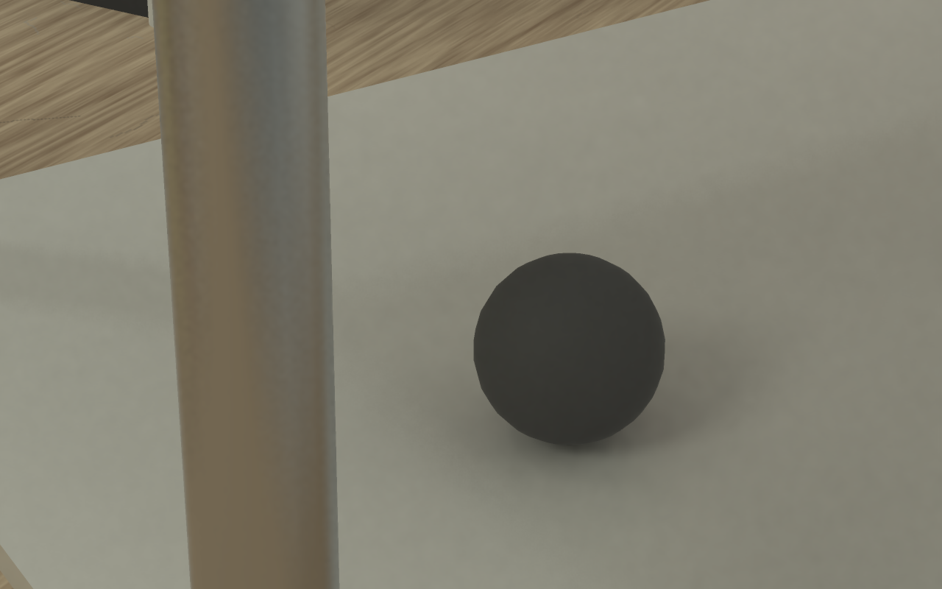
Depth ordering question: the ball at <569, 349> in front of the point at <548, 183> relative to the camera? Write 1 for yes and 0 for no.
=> 1
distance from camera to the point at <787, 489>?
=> The point at <787, 489> sits about 46.3cm away.
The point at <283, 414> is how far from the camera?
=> Estimated at 30.1cm.
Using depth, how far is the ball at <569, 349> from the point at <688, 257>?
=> The distance is about 10.3cm.
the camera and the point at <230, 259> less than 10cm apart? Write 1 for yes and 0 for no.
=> 0
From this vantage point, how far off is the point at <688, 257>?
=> That's 54.7cm.
